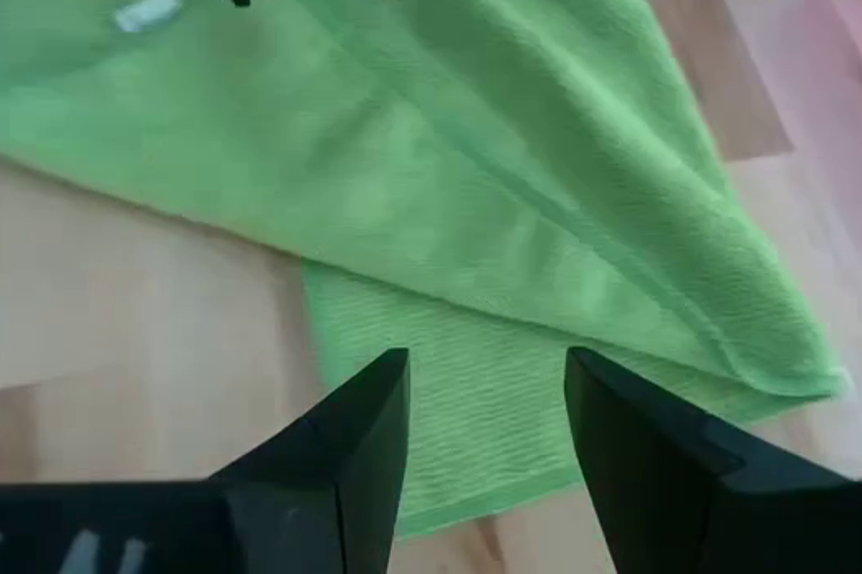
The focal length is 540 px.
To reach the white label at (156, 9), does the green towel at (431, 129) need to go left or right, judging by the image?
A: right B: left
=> B
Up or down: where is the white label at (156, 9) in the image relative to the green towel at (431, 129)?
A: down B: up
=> B
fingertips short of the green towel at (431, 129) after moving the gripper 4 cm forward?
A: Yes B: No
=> A
